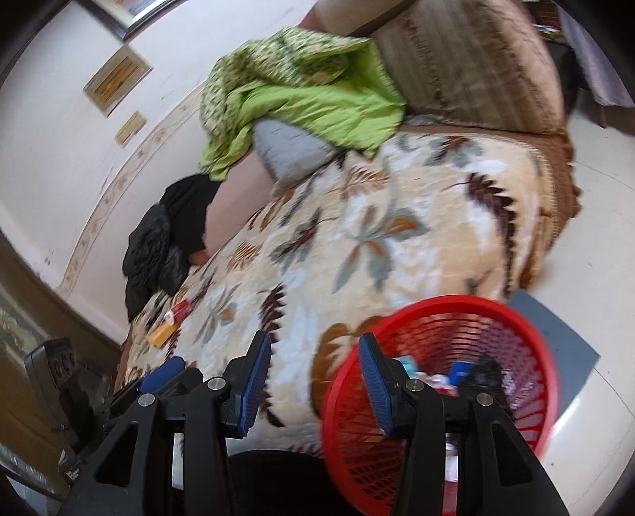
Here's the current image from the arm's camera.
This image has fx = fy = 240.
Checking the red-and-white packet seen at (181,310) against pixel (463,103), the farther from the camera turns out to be the red-and-white packet seen at (181,310).
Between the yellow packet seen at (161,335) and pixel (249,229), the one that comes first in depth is the yellow packet seen at (161,335).
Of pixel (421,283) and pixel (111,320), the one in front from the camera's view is pixel (421,283).
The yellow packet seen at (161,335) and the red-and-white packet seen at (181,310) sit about 9.7 cm from each other.
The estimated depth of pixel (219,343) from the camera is 41.6 cm.
